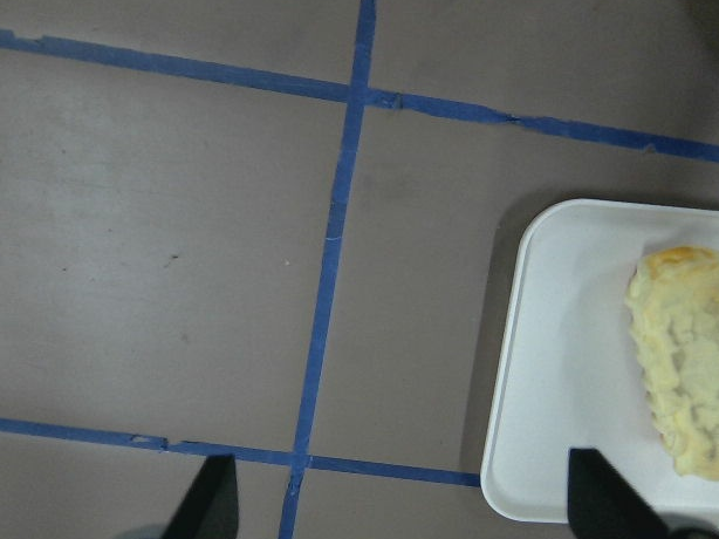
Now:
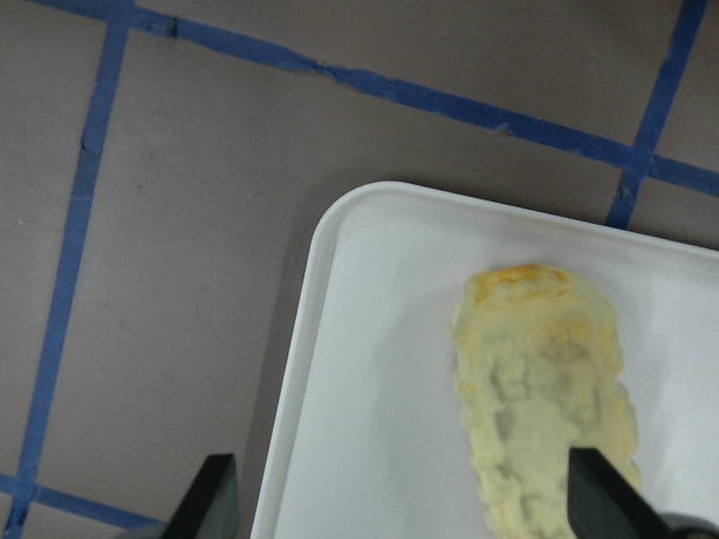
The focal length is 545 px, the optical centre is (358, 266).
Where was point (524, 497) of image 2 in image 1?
[693, 407]
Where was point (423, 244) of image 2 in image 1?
[594, 239]
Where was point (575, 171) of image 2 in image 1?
[701, 172]
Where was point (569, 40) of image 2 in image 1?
[695, 77]
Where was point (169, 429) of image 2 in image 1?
[410, 399]
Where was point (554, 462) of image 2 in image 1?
[713, 380]
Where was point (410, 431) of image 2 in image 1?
[589, 375]
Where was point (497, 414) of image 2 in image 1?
[673, 354]
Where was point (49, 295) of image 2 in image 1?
[313, 314]
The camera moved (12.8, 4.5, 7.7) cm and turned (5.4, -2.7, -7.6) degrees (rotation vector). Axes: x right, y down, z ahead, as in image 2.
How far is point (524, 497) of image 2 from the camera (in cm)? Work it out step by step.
In image 1: (693, 407)
Lens distortion: small
Corrected for the turn = (693, 407) rotated by (-5.4, 2.7, 7.6) degrees = (715, 517)
Shift in x = 715 - 524 = 191 px
Pixels from centre = 715 - 358 = 357 px
Depth = (focal length * move right - pixels from centre * move ahead) / shift = (545 * 12.8 - 357 * 7.7) / 191 = (6976 - 2748.9) / 191 = 4227.1 / 191 = 22.1 cm
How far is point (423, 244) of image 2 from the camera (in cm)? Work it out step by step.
In image 1: (594, 239)
Lens distortion: small
Corrected for the turn = (594, 239) rotated by (-5.4, 2.7, 7.6) degrees = (624, 324)
Shift in x = 624 - 423 = 201 px
Pixels from centre = 624 - 358 = 266 px
Depth = (focal length * move right - pixels from centre * move ahead) / shift = (545 * 12.8 - 266 * 7.7) / 201 = (6976 - 2048.2) / 201 = 4927.8 / 201 = 24.5 cm
